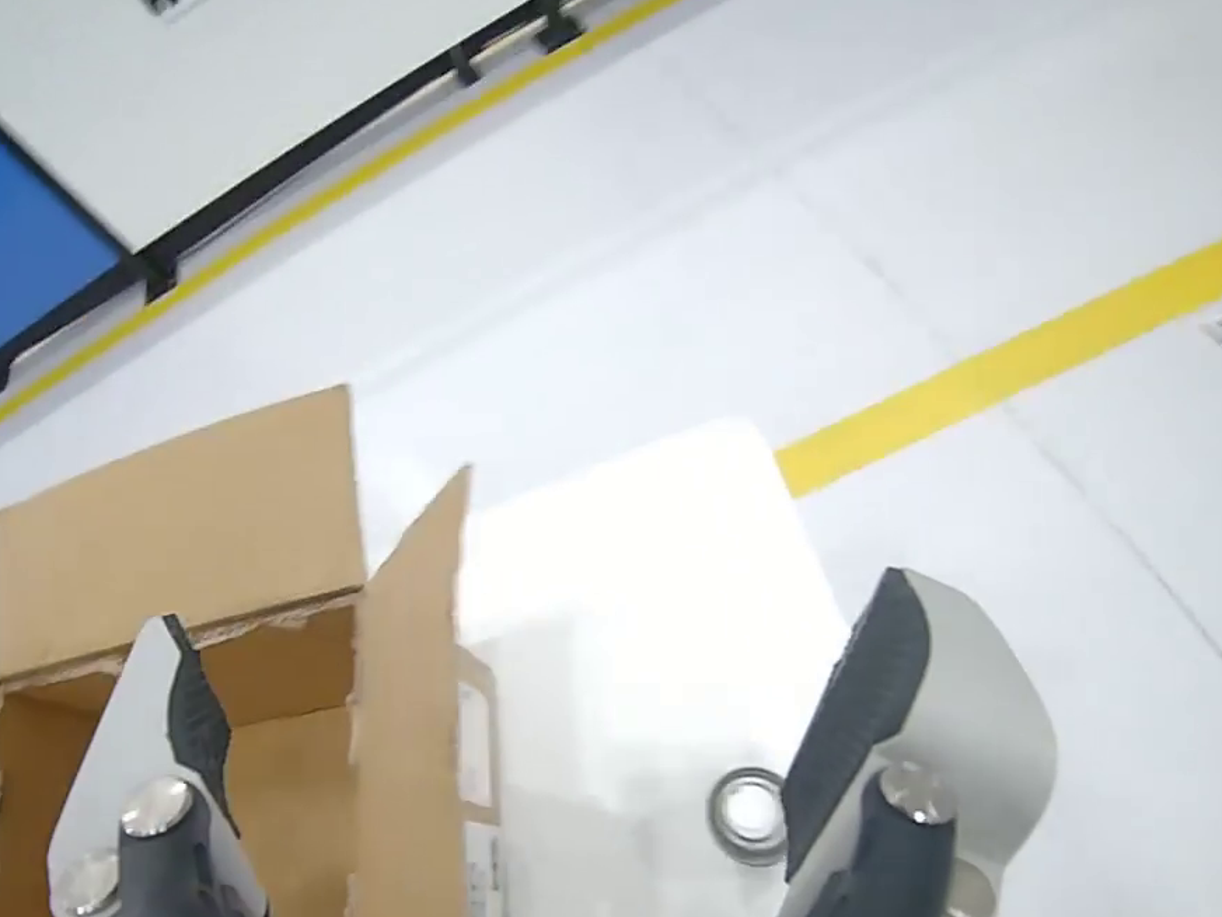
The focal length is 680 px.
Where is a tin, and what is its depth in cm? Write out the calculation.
Location: (746, 809)
Edge pixels: (746, 767), (746, 864)
Size in pixels = 864 - 767 = 97 px
Actual size: about 5.1 cm
Depth = focal length * actual size / size in pixels = 680 * 5.1 / 97 = 35.8 cm
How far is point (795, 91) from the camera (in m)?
1.505
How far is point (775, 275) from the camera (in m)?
1.275
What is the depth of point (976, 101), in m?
1.299
